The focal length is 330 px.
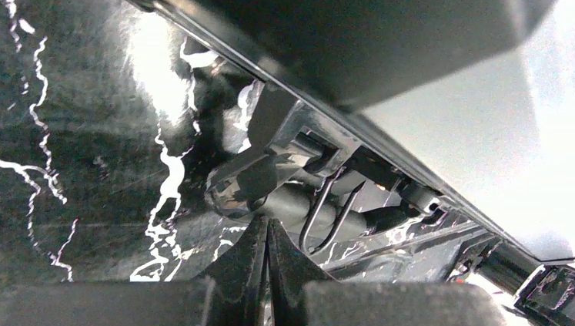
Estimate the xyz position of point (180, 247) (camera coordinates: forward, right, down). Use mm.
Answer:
(153, -50, 40)

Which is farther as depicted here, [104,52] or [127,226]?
[127,226]

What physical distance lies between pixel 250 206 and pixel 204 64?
2.43 inches

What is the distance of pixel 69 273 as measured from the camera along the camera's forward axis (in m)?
0.125

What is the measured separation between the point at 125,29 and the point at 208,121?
43mm

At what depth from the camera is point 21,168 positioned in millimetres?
98

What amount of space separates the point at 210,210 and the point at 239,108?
50mm

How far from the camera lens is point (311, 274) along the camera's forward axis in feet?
0.249

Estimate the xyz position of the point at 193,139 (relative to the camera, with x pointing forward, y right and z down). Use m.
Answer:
(0.129, -0.037, -0.009)

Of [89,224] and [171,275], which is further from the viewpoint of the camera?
[171,275]

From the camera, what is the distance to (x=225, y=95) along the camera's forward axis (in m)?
0.128

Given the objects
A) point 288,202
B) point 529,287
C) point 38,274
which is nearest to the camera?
point 38,274

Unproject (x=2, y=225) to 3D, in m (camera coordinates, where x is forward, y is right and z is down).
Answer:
(0.102, -0.093, 0.020)

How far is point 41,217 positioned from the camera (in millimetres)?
108

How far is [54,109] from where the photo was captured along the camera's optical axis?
0.315 feet

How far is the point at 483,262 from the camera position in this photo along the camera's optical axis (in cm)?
47.1

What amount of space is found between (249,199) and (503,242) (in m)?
0.474

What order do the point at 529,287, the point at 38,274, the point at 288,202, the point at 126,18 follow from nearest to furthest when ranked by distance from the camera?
the point at 126,18, the point at 38,274, the point at 288,202, the point at 529,287

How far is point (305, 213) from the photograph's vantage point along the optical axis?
165 mm

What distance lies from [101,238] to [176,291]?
11.4 centimetres

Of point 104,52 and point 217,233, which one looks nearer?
point 104,52

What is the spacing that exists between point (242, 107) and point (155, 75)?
0.123 ft

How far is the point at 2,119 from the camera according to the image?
90mm
